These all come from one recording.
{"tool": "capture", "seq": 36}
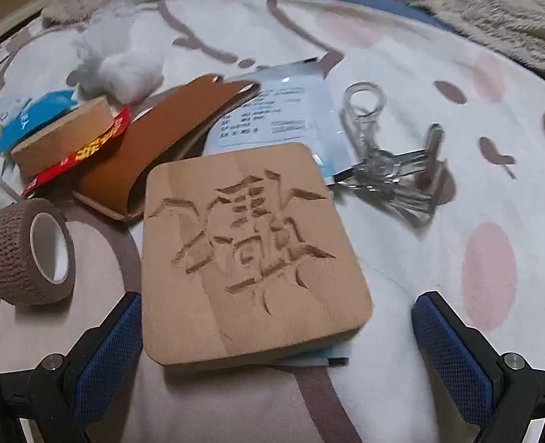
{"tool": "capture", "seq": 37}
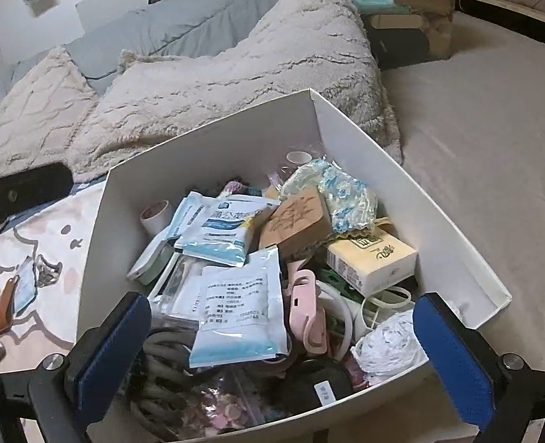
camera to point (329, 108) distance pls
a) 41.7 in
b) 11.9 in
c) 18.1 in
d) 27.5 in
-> b
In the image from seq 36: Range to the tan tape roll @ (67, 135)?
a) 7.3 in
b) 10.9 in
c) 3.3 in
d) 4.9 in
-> d
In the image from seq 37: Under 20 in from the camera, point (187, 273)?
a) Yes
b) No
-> a
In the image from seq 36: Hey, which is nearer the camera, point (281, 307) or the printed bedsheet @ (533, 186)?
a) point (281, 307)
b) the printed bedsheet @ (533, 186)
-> a
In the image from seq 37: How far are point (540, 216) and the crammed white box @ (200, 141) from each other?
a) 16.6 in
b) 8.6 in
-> a
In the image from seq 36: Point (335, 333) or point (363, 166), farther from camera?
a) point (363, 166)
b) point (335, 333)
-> a
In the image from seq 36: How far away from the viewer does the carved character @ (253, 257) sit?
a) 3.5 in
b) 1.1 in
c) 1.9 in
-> a
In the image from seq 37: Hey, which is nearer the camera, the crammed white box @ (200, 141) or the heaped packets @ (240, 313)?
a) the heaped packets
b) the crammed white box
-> a
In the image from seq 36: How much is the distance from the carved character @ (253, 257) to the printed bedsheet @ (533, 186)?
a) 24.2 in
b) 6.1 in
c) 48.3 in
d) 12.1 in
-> b
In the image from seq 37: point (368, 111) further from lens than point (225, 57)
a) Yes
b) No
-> b
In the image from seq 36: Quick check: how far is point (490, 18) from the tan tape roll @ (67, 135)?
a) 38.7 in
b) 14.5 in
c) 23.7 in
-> b
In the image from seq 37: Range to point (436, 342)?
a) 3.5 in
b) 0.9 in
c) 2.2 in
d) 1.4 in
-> a
